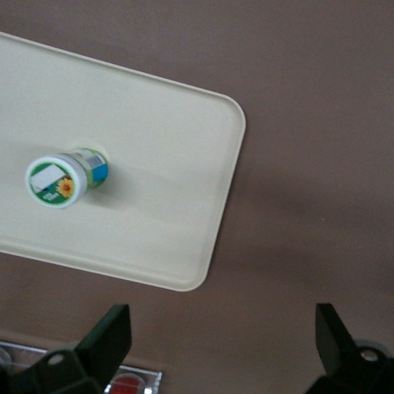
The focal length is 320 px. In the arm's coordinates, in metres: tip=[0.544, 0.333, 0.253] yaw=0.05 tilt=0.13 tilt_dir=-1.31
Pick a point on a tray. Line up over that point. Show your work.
Tray: at (167, 165)
Where the gripper would land: (231, 186)
Error right in the image ≈ -0.081 m
Error up in the image ≈ 0.030 m
Image right, in the arm's axes = (cos(yaw), sin(yaw)) = (cos(0.05), sin(0.05)) = (0.999, 0.050)
Image up, in the arm's axes = (-sin(yaw), cos(yaw)) = (-0.050, 0.999)
Move = error right × image right + error up × image up = -0.081 × (0.999, 0.050) + 0.030 × (-0.050, 0.999) = (-0.082, 0.026) m
New position = tip + move = (0.544, 0.333) + (-0.082, 0.026) = (0.462, 0.359) m
Distance to move = √((-0.082)² + 0.026²) = 0.086 m
Lined up to begin with (within 0.02 m)? 0.086 ≥ 0.02, so no
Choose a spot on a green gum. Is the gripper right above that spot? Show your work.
Green gum: at (60, 178)
Where the gripper would land: (231, 186)
Error right in the image ≈ -0.169 m
Error up in the image ≈ 0.033 m
Image right, in the arm's axes = (cos(yaw), sin(yaw)) = (cos(0.05), sin(0.05)) = (0.999, 0.050)
Image up, in the arm's axes = (-sin(yaw), cos(yaw)) = (-0.050, 0.999)
Move = error right × image right + error up × image up = -0.169 × (0.999, 0.050) + 0.033 × (-0.050, 0.999) = (-0.170, 0.025) m
New position = tip + move = (0.544, 0.333) + (-0.170, 0.025) = (0.374, 0.358) m
Distance to move = √((-0.170)² + 0.025²) = 0.172 m
Lined up (within 0.02 m)? 0.172 ≥ 0.02, so no
